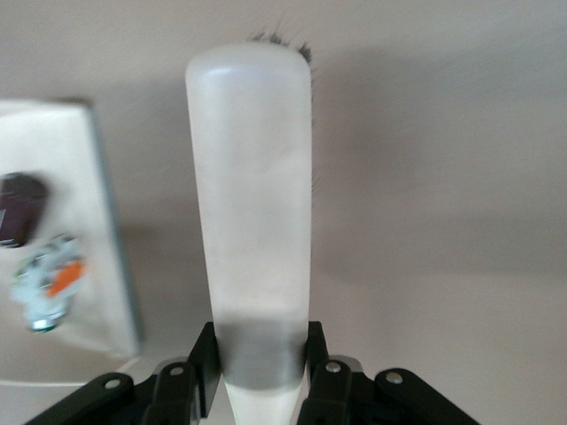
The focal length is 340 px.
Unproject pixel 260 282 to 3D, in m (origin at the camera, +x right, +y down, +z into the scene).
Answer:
(-0.009, 0.024, 0.120)

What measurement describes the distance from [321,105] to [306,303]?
0.121 m

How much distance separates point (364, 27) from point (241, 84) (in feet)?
0.390

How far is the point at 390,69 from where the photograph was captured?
18.7cm

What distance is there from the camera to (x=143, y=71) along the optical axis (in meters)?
0.215

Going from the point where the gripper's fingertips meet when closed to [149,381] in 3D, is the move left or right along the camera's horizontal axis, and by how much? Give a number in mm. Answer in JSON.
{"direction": "left", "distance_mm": 36}

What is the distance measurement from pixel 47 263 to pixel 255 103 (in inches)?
11.28

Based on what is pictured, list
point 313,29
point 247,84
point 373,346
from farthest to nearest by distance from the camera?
1. point 373,346
2. point 313,29
3. point 247,84

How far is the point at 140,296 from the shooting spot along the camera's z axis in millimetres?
291

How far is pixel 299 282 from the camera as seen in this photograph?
0.124 metres

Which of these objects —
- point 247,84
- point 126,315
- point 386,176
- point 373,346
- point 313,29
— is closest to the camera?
point 247,84

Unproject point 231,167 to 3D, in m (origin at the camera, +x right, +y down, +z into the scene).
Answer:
(-0.017, -0.014, 0.105)

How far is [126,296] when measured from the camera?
293mm

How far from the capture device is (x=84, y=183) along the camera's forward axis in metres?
0.255

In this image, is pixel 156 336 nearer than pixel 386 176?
No

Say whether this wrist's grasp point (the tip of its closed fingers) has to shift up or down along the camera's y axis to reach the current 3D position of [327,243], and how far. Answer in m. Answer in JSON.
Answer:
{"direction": "up", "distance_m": 0.039}

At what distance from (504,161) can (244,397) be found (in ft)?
0.603

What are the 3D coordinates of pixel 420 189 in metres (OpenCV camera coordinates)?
(0.082, -0.015, 0.209)

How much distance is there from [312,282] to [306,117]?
0.165m

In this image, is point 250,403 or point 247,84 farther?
point 250,403

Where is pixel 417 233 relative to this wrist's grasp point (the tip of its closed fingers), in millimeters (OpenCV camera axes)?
(96, -47, 57)

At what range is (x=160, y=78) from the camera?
0.214 metres

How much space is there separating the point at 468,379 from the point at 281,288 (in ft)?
0.720

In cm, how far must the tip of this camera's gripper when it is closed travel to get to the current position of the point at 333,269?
9.4

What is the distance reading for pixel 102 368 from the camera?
338 mm

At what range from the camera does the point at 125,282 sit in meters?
0.288

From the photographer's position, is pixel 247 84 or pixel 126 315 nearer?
pixel 247 84
